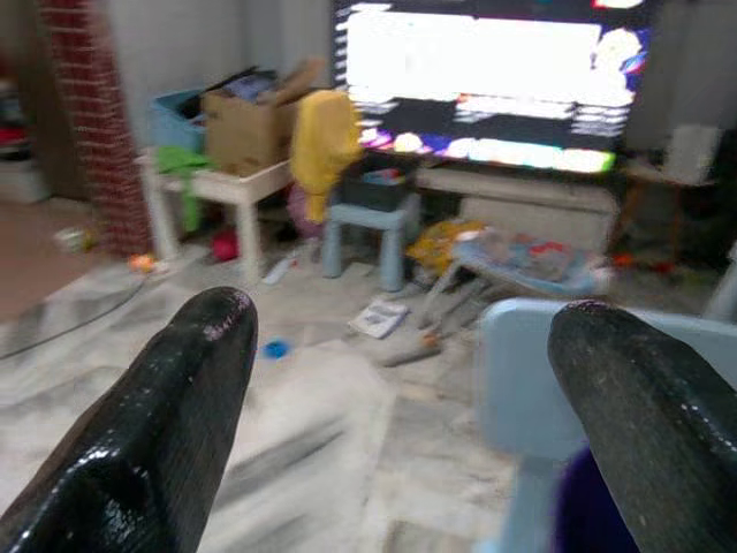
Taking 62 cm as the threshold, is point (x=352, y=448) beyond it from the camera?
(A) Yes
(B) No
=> (A)
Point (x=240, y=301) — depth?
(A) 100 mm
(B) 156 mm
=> (A)
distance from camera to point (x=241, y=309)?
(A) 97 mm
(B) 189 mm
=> (A)
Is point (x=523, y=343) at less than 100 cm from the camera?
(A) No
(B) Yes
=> (B)
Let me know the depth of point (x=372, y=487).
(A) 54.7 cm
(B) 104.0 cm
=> (B)
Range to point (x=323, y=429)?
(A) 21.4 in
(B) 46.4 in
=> (B)
